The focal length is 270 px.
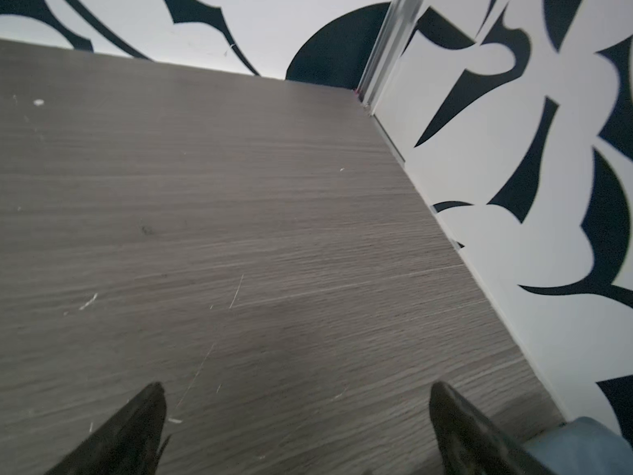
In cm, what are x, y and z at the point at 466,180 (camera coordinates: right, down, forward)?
(19.1, -6.8, 36.3)

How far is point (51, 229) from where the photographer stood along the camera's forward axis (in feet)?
0.601

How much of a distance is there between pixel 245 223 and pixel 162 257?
0.071m

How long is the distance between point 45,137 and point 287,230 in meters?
0.225

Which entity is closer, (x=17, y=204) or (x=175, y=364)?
(x=175, y=364)

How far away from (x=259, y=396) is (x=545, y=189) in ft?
1.052

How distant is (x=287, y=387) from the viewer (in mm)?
175

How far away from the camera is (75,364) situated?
0.475 feet

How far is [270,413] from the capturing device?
6.42 inches

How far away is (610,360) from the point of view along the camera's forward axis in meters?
0.254

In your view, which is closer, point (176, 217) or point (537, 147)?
point (176, 217)

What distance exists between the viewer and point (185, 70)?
1.162 feet

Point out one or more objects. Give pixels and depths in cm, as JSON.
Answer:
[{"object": "folded slate blue-grey t-shirt", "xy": [587, 449], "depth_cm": 18.1}]

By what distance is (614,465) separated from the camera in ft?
0.587

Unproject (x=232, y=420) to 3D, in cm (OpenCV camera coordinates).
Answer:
(-4.9, 9.9, 15.5)

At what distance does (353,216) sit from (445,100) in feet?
0.735

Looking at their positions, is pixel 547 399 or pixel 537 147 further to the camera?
pixel 537 147

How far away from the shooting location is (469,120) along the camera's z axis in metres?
0.354
